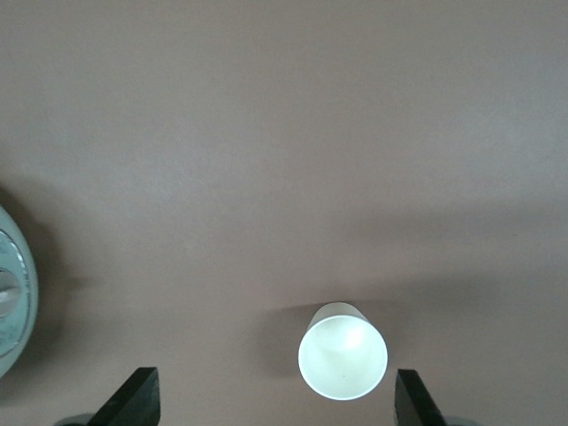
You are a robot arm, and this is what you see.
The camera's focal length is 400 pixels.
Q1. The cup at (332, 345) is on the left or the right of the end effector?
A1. Right, no doubt.

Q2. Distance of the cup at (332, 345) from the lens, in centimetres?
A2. Looks like 42.7 centimeters.

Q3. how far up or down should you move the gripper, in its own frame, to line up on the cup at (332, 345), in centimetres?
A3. You'd move 7.4 centimeters down.

